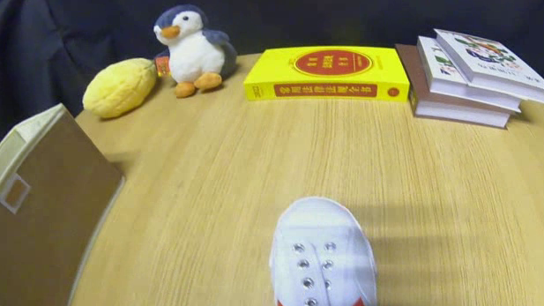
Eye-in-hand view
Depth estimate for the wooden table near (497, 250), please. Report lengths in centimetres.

about 21.4 centimetres

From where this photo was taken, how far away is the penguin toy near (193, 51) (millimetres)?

about 519 millimetres

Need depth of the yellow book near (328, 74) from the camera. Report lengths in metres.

about 0.452 metres

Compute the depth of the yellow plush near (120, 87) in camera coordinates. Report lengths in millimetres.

about 535 millimetres

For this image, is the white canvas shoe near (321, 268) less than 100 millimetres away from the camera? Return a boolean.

false

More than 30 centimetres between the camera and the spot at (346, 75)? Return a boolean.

true

